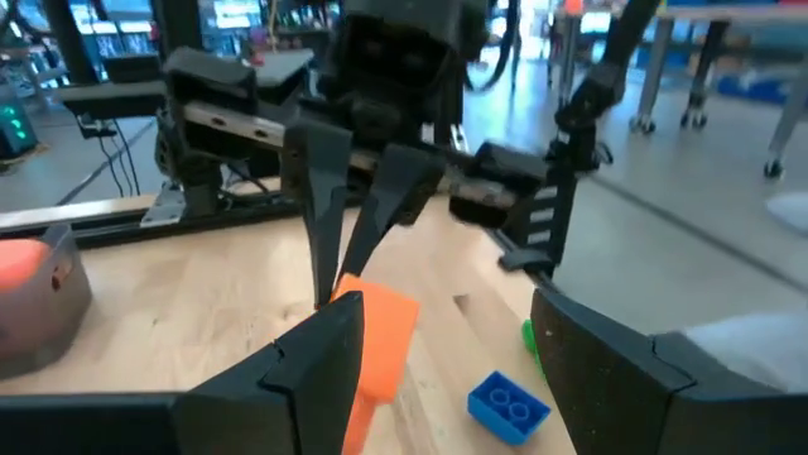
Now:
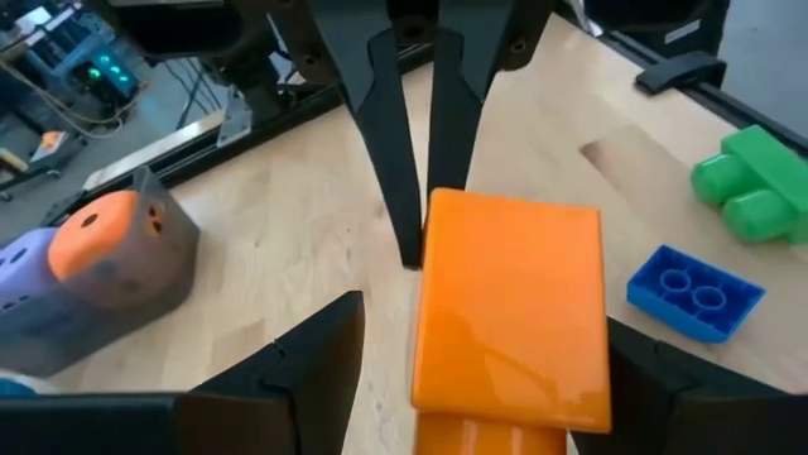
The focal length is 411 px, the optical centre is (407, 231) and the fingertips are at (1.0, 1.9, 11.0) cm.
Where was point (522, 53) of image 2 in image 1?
[410, 219]
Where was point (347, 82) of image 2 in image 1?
[316, 204]
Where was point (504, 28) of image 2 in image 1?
[400, 202]
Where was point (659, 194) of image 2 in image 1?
[502, 339]
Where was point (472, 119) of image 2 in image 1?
[373, 242]
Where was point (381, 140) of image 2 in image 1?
[327, 241]
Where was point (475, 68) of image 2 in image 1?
[381, 216]
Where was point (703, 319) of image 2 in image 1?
[514, 425]
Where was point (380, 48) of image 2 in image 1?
[338, 195]
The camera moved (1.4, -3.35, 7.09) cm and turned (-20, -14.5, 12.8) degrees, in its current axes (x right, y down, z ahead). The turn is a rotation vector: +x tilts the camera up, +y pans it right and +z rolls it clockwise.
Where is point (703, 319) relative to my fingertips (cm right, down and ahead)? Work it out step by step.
In image 1: (514, 425)
Lens distortion: small
Without the rotation = (514, 425) rotated by (20, 14.5, -12.8) degrees = (647, 241)
Parallax in y = 241 - 319 = -78 px
Pixels from centre = 241 - 231 = 10 px
Depth = (focal length × move down - pixels from centre × move ahead) / parallax = (411 × (-3.35) - 10 × 7.09) / (-78) = (-1376.85 - 70.9) / (-78) = -1447.75 / (-78) = 18.6 cm
Right of the camera ≈ 13.6 cm
Down from the camera ≈ 4.0 cm
From the fingertips = (right, down, depth) - fingertips = (13.6, 4.0, 18.6) - (1.0, 1.9, 11.0) = (12.6, 2.1, 7.6) cm
Between the fingers? no
